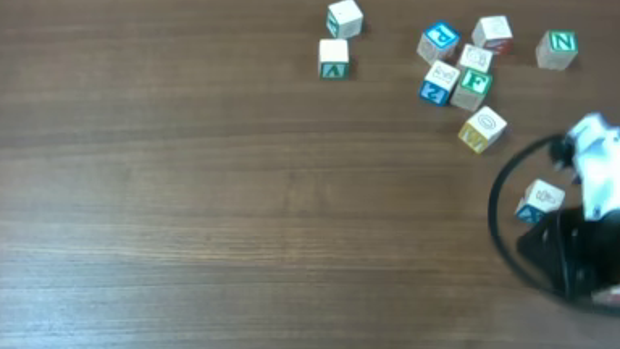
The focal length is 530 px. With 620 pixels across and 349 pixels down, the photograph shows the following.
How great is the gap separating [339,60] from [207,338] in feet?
1.050

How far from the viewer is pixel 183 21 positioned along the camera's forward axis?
0.632 meters

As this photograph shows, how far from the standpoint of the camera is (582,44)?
640 mm

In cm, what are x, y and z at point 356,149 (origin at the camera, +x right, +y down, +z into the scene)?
(4.8, -2.5, 56.0)

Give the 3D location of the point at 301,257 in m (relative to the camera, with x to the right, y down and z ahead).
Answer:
(-0.009, 0.080, 0.501)

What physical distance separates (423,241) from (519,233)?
3.76 inches

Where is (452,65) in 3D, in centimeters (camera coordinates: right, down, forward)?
(16.1, -12.2, 61.5)

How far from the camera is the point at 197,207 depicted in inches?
20.50

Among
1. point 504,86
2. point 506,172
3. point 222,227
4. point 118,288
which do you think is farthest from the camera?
point 504,86

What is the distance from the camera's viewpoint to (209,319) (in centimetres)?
46.8

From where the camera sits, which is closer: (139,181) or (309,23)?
(139,181)

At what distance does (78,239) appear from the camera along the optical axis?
499 millimetres

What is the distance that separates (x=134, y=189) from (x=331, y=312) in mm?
233

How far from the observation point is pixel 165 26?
2.060 ft

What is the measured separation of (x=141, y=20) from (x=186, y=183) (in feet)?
0.750

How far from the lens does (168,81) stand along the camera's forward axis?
1.938 ft

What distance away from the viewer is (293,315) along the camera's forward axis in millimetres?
474

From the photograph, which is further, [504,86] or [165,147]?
[504,86]

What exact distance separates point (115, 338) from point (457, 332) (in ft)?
1.022

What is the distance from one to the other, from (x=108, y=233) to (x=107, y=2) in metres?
0.305

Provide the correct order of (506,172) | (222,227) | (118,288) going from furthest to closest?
(506,172) > (222,227) > (118,288)

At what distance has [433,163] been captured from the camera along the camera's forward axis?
55.6 centimetres

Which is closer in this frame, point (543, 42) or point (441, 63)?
point (441, 63)
